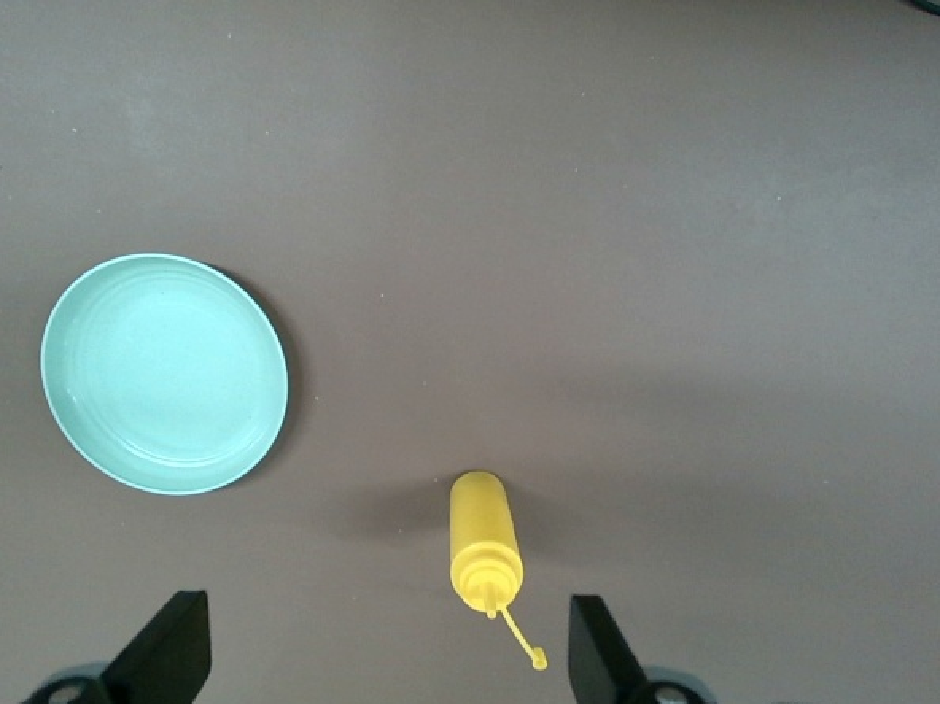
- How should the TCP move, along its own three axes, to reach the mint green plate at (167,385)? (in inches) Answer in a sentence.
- The gripper-frame move from the fingertips to the mint green plate is 8.2 inches to the left, 0.7 inches up and 13.9 inches forward.
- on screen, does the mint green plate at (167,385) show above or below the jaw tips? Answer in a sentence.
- The mint green plate at (167,385) appears above the jaw tips in the image.
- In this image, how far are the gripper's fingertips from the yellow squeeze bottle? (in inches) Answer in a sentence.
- The gap from the gripper tips to the yellow squeeze bottle is around 9.3 inches.
